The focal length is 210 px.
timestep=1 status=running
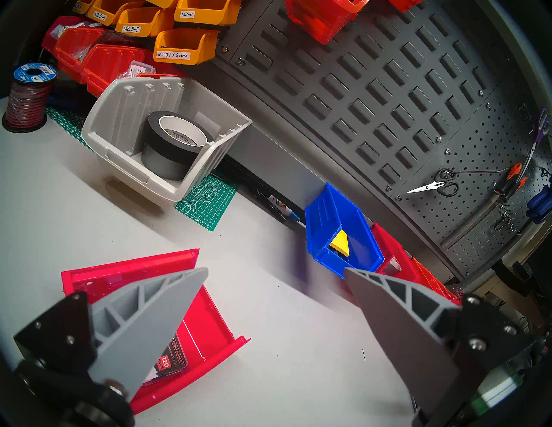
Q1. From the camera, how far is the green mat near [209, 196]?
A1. About 0.425 metres

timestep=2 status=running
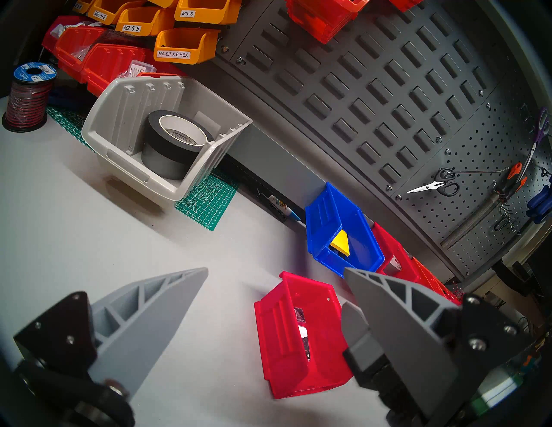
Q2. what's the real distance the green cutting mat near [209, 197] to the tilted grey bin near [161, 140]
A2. About 0.164 metres

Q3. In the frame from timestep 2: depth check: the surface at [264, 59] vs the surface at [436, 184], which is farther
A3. The surface at [436, 184]

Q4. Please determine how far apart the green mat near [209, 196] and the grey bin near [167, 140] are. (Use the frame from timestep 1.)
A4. About 0.165 metres

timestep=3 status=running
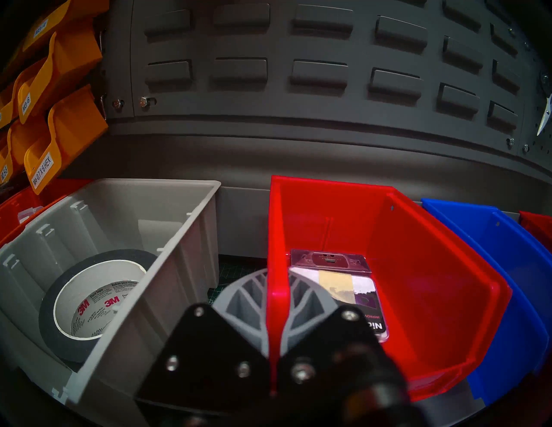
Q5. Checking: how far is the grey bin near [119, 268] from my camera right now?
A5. About 0.171 metres

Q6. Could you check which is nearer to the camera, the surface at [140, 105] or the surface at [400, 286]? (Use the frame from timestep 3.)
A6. The surface at [400, 286]

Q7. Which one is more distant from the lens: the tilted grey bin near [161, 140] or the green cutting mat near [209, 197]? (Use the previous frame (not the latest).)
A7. The green cutting mat

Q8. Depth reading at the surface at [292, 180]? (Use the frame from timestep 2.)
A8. About 0.453 metres

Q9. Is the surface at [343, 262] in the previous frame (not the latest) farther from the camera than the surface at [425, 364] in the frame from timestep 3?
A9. Yep

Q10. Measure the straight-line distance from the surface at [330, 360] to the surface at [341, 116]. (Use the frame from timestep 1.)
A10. About 0.448 metres

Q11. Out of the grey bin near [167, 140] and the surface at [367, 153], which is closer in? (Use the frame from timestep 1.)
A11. The grey bin near [167, 140]

